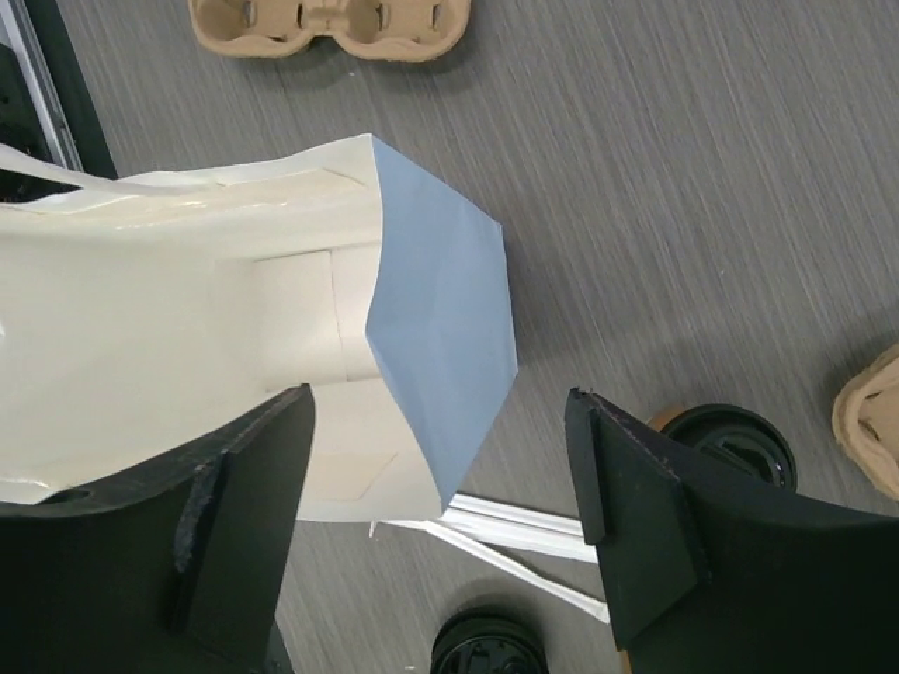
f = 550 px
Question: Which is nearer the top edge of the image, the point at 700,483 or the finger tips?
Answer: the finger tips

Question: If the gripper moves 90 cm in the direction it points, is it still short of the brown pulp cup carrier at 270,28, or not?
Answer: nope

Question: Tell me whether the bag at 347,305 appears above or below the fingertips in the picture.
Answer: above

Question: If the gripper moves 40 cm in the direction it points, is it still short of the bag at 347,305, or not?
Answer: nope

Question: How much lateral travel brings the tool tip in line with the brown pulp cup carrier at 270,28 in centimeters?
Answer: left by 14.7 cm

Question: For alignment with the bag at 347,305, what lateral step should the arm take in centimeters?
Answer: left by 8.0 cm

